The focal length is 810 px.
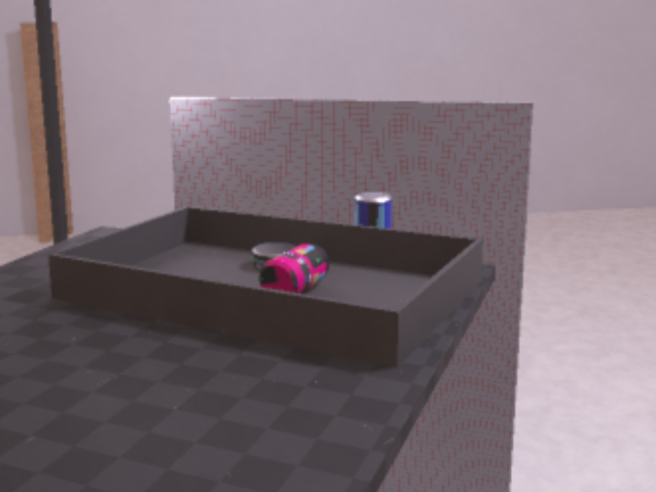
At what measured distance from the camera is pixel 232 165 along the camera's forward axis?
6.656 ft

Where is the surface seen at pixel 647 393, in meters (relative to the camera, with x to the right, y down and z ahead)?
(1.007, 0.469, 2.748)

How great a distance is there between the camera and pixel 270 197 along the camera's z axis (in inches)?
79.36

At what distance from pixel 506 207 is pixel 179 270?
0.767 m

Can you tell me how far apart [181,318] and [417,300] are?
349mm

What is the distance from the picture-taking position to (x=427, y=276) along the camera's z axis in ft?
4.694

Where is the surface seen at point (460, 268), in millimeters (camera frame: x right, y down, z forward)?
(202, 35, 1289)

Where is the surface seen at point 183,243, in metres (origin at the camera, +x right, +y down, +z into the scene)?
(-0.293, -0.005, 1.629)

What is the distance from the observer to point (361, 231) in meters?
1.477

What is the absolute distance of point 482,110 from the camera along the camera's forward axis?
5.891ft

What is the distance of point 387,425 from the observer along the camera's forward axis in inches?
36.01

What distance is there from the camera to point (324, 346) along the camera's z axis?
110.5 cm

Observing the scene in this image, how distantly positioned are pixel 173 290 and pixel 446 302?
407 millimetres

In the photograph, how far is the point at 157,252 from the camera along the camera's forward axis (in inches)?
61.09

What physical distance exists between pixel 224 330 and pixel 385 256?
40.3 cm

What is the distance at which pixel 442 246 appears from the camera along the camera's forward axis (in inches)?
55.89

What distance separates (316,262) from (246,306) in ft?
0.706
